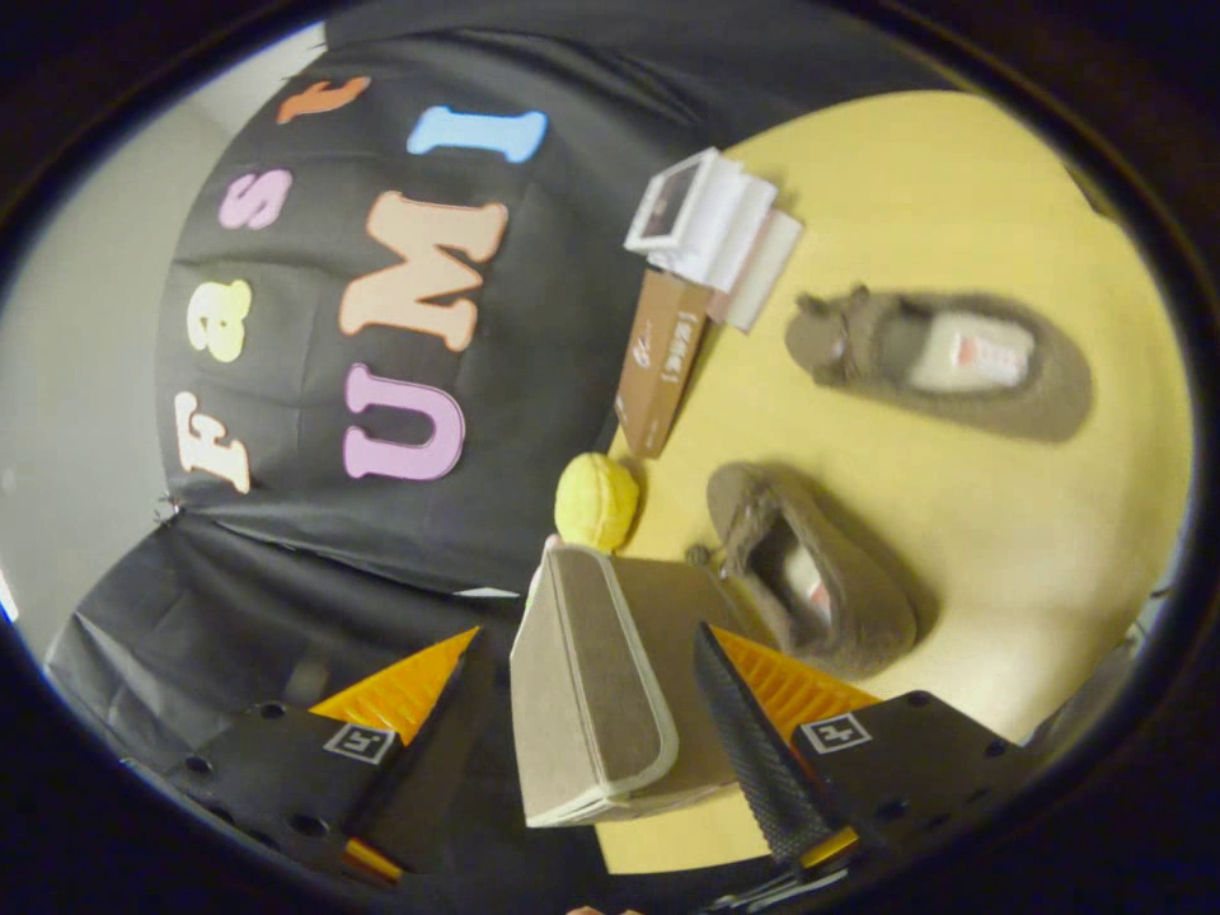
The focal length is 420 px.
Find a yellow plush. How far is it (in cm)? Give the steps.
Position in the image: (594, 512)
Opposite edges: (557, 491), (635, 511)
Span in pixels = sqrt((635 - 557)^2 + (511 - 491)^2) = 81 px
True span ≈ 12.5 cm
Depth = focal length * true span / span in pixels = 420 * 12.5 / 81 = 64.8 cm
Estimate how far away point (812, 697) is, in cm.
8.5
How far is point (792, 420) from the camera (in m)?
0.356
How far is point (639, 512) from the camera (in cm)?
66.5
